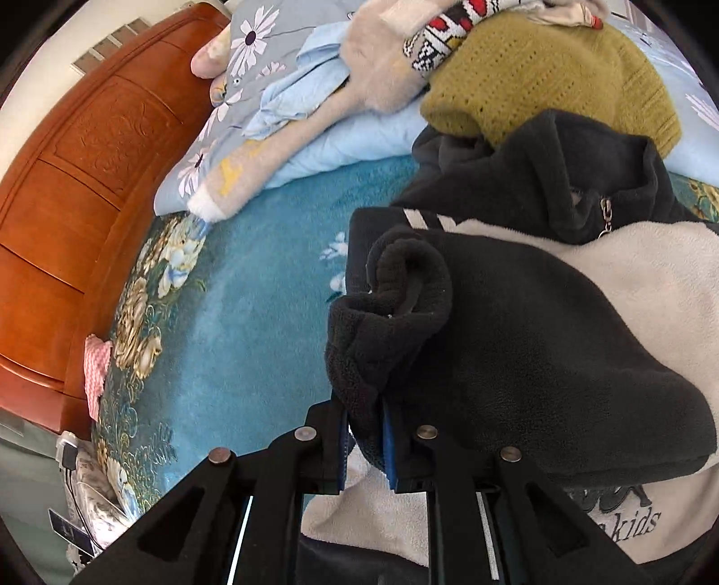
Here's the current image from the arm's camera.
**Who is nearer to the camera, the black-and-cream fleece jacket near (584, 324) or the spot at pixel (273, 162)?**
The black-and-cream fleece jacket near (584, 324).

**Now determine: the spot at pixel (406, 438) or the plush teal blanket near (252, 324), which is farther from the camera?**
The plush teal blanket near (252, 324).

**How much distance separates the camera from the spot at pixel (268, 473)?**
6.2 cm.

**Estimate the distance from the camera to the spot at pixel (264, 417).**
23.2 cm.

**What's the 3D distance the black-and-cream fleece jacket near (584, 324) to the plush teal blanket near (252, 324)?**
29.1 cm.

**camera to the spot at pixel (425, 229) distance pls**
16.4 cm.

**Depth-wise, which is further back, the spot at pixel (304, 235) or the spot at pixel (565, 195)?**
The spot at pixel (304, 235).

